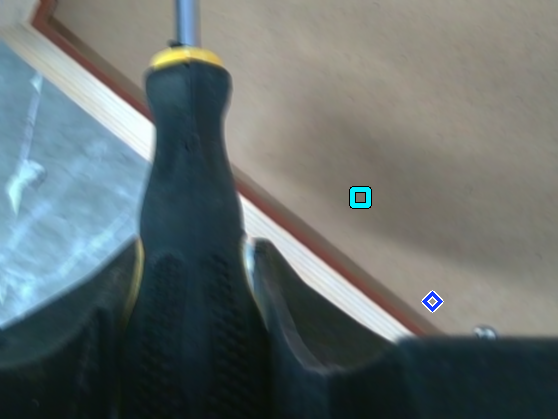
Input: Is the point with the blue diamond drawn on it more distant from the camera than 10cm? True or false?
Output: True
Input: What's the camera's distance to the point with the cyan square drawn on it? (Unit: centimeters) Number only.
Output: 18.7
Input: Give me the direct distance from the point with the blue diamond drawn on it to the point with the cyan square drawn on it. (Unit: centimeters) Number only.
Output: 4.7
